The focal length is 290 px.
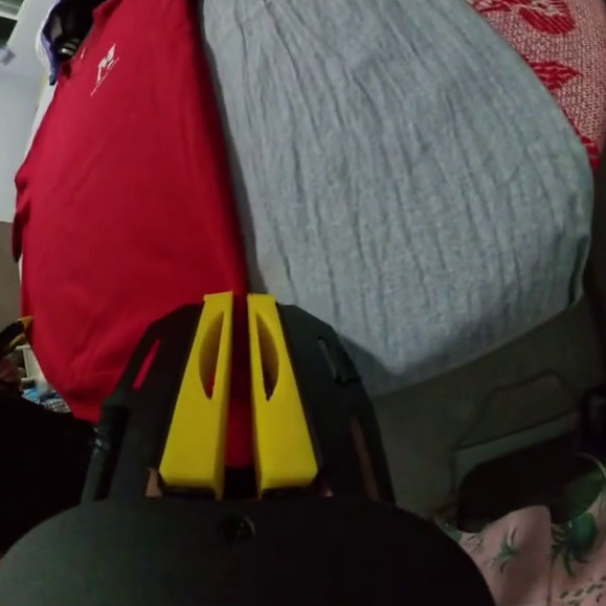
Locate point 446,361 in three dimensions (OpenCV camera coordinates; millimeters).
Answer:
(68, 26, 129)

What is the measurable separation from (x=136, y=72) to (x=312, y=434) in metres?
0.386

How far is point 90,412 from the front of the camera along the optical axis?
10.78 inches

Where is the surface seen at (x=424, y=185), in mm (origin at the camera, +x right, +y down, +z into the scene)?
(58, -54, 127)

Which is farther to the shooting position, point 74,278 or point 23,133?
point 23,133

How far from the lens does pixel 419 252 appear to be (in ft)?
0.427

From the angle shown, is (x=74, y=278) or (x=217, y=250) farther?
(x=74, y=278)

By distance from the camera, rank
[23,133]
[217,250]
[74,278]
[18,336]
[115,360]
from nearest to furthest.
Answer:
[217,250]
[115,360]
[74,278]
[18,336]
[23,133]

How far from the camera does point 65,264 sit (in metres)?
0.313

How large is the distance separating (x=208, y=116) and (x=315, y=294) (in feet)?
0.480

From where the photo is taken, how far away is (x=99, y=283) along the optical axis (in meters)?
0.257

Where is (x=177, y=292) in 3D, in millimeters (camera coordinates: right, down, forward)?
(-89, -8, 193)

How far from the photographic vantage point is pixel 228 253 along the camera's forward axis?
0.166 meters

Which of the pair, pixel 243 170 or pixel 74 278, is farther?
pixel 74 278

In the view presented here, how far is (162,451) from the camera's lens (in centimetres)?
5.8

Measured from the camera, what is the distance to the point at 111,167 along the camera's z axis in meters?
0.249

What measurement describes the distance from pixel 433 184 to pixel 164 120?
0.711 feet

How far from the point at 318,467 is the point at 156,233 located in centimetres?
20.8

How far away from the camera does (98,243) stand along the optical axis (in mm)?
258

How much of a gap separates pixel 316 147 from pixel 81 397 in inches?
14.56

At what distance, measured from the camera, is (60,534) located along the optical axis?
1.23 inches

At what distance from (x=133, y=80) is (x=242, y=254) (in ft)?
0.911

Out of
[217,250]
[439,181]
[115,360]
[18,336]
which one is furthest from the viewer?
[18,336]
